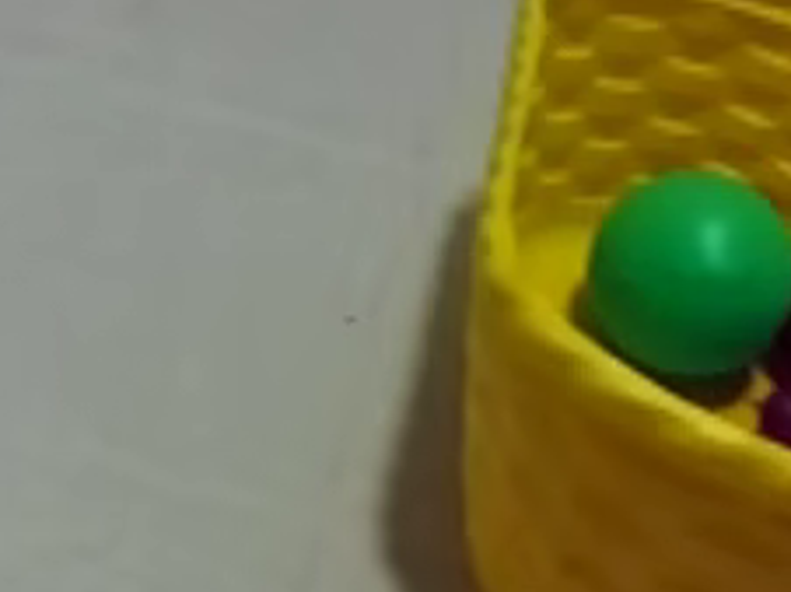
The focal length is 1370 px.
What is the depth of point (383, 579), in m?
0.34
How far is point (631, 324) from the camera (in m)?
0.39
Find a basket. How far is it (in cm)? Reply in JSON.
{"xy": [750, 590], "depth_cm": 27.1}
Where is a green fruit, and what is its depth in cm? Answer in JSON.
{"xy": [694, 250], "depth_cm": 37.6}
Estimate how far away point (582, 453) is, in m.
0.27
